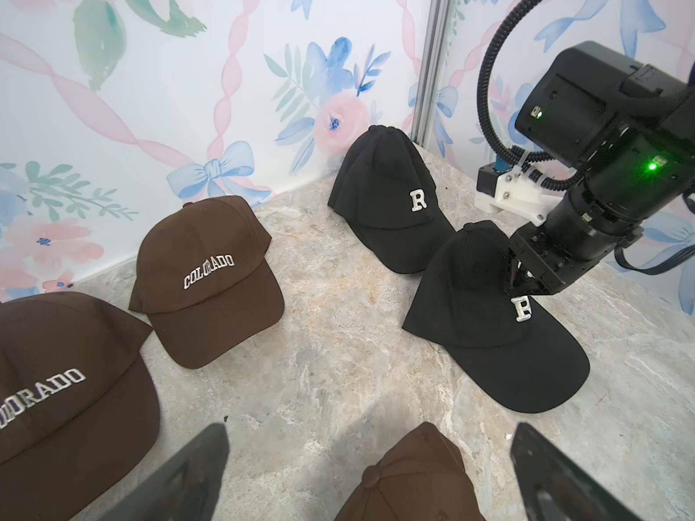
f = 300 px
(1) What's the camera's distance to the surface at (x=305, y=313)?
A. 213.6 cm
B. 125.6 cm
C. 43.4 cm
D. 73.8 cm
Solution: C. 43.4 cm
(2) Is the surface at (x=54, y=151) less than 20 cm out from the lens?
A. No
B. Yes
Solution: A. No
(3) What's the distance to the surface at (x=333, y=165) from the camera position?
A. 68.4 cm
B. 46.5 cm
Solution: A. 68.4 cm
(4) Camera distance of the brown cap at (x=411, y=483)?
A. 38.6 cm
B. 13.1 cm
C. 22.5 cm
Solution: C. 22.5 cm
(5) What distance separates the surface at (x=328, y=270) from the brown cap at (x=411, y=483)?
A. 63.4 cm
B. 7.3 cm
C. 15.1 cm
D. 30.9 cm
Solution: D. 30.9 cm
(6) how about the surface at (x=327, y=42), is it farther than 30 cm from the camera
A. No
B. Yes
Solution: B. Yes
